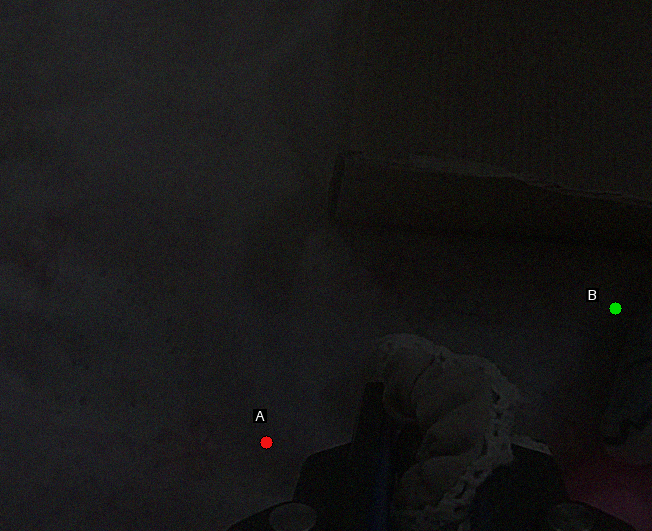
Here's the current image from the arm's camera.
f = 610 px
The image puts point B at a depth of 212 millimeters.
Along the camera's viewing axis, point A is 194 millimeters out.
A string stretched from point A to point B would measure 137 millimeters.
